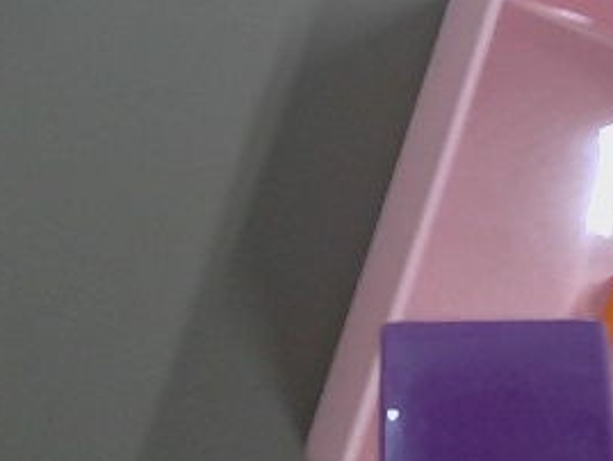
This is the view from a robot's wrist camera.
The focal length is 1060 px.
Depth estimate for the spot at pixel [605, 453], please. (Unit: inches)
5.2 inches
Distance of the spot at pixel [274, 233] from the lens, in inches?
17.6 inches
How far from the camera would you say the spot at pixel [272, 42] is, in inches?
17.9 inches
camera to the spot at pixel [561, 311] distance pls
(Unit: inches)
18.4 inches
